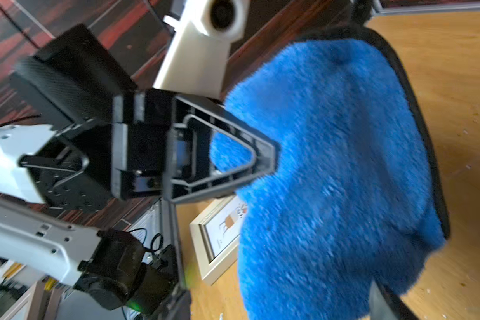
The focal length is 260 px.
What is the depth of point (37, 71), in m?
0.190
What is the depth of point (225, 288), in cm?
39.2
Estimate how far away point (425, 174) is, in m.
0.136
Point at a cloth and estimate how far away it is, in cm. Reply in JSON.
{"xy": [332, 184], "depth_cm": 12.4}
